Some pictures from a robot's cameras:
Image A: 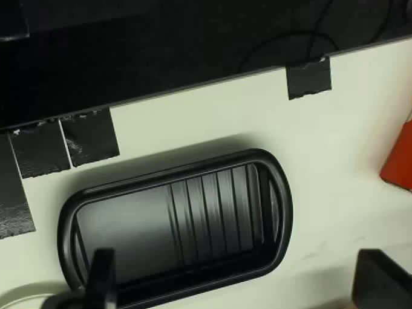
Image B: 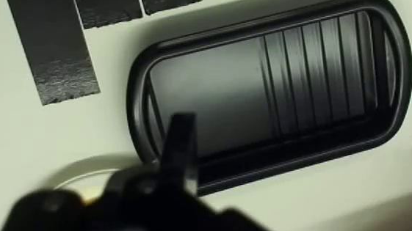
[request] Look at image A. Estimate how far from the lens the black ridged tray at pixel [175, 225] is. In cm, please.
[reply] 49.1
